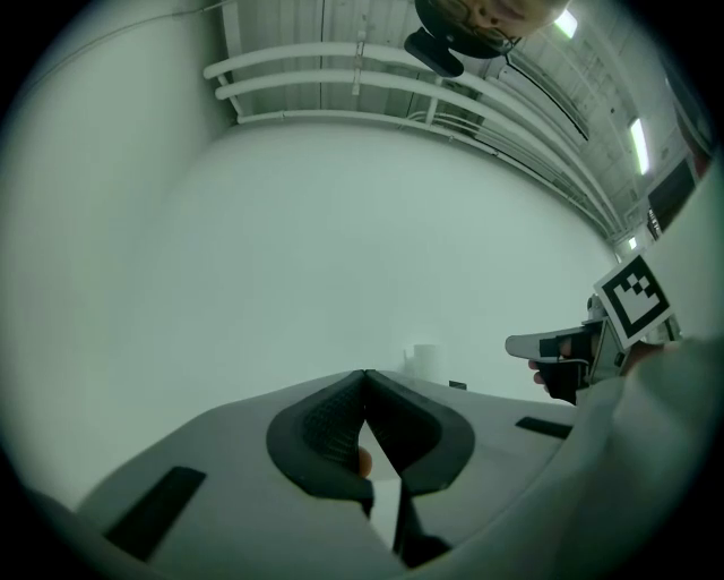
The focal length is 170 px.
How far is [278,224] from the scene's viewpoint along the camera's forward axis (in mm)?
492

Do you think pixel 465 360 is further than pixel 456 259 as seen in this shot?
No

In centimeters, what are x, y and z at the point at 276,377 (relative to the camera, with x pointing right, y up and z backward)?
(-19.1, -19.8, -32.7)

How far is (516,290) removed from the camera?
0.509 m

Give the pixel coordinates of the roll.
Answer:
[424, 361]

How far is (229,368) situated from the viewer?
0.316 m

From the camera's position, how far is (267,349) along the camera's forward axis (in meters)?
0.348

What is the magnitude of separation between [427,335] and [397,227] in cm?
35.2

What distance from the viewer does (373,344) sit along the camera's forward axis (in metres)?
0.383

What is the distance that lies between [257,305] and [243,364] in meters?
0.145

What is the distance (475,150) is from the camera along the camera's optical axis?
3.514 feet

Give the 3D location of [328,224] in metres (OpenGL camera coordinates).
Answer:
(-0.108, 0.197, -0.510)

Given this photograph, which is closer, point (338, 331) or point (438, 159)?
point (338, 331)

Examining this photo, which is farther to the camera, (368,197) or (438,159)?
(438,159)

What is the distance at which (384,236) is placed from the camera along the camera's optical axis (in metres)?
0.517

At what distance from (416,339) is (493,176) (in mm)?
1320

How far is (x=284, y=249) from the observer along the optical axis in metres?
0.458

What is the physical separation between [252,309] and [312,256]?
21.0 centimetres
